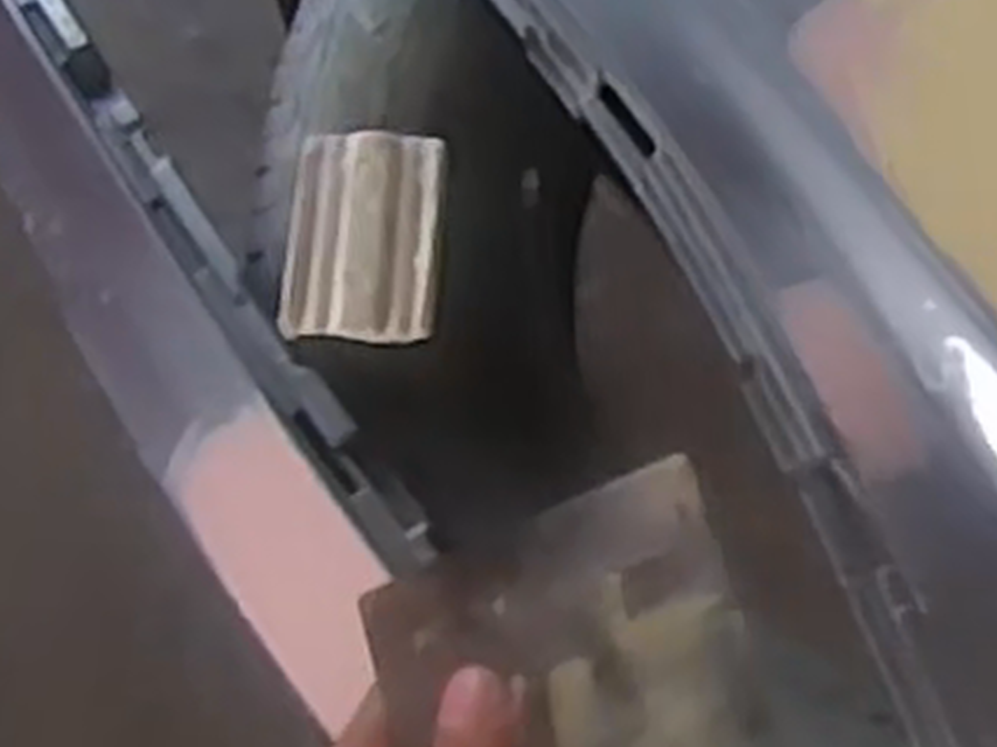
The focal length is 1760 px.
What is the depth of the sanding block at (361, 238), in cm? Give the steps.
Edge pixels: (361, 130), (361, 344)
Real size ≈ 6.9 cm
Size in pixels = 344 − 130 = 214 px
Depth = focal length × real size ÷ size in pixels = 1760 × 6.9 ÷ 214 = 56.7 cm
